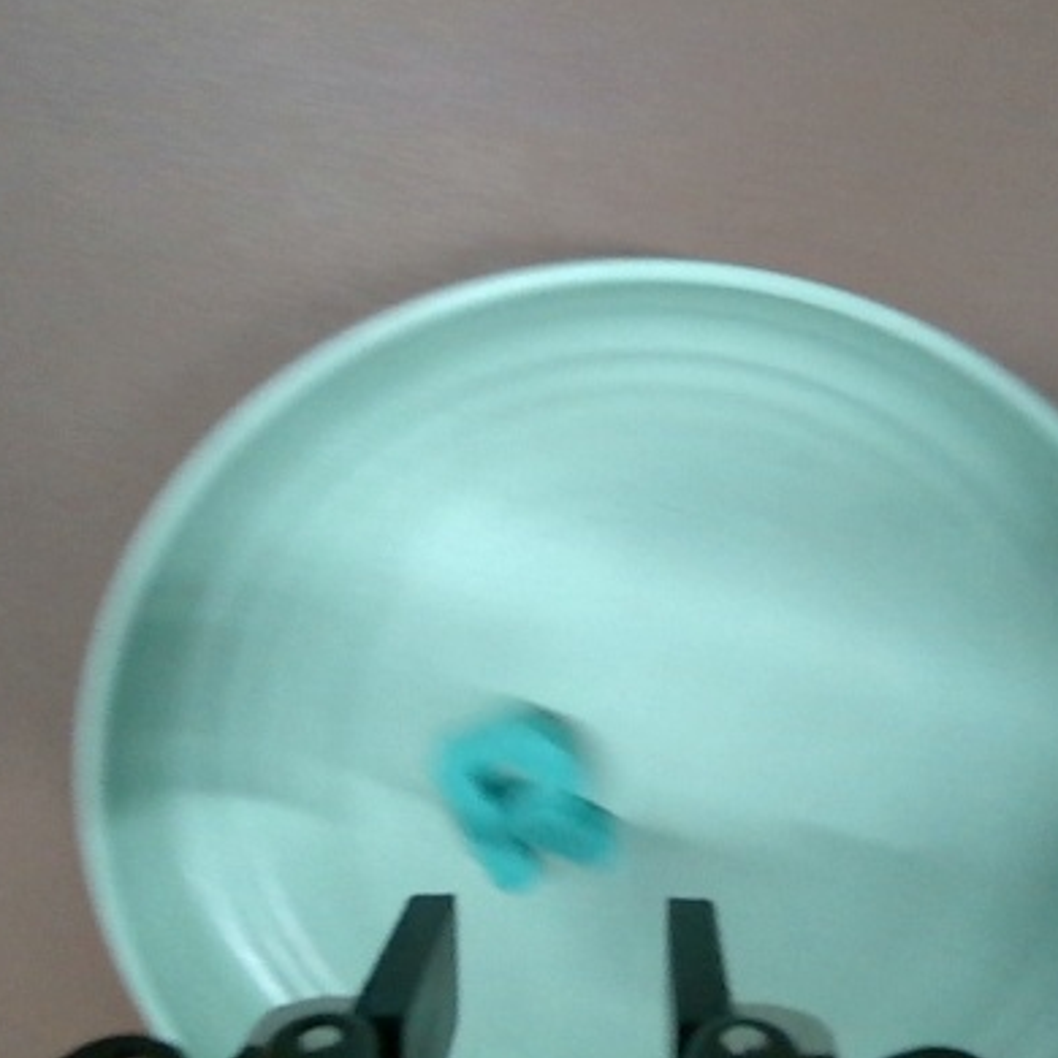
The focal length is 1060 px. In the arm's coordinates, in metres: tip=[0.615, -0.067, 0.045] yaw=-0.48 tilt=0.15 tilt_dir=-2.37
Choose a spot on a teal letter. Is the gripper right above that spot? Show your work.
Teal letter: at (522, 798)
Where the gripper would land: (580, 868)
Error right in the image ≈ -0.010 m
Error up in the image ≈ 0.015 m
Image right, in the arm's axes = (cos(yaw), sin(yaw)) = (cos(-0.48), sin(-0.48)) = (0.887, -0.462)
Image up, in the arm's axes = (-sin(yaw), cos(yaw)) = (0.462, 0.887)
Move = error right · image right + error up · image up = -0.010 · (0.887, -0.462) + 0.015 · (0.462, 0.887) = (-0.002, 0.018) m
Goal = tip + move = (0.615, -0.067) + (-0.002, 0.018) = (0.613, -0.049) m
Length of the move = √((-0.002)² + 0.018²) = 0.018 m
Lined up (within 0.02 m)? 0.018 < 0.02, so yes
